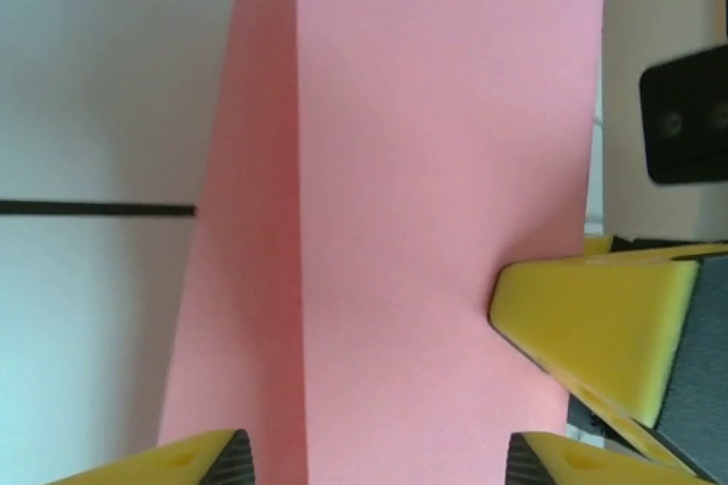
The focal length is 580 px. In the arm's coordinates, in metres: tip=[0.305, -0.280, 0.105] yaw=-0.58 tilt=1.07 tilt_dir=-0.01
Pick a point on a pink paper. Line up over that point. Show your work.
Pink paper: at (434, 47)
Going straight down, the gripper lands at: (63, 385)
Gap right in the image ≈ 0.034 m
Gap up in the image ≈ 0.080 m
Image right, in the arm's axes = (cos(yaw), sin(yaw)) = (cos(-0.58), sin(-0.58)) = (0.836, -0.548)
Image up, in the arm's axes = (-sin(yaw), cos(yaw)) = (0.548, 0.836)
Move = gap right * image right + gap up * image up = 0.034 * (0.836, -0.548) + 0.080 * (0.548, 0.836) = (0.072, 0.048) m
Goal = tip + move = (0.305, -0.280) + (0.072, 0.048) = (0.377, -0.232) m
Length of the move = sqrt(0.072^2 + 0.048^2) = 0.087 m
Lined up already (within 0.02 m)? 0.087 >= 0.02, so no
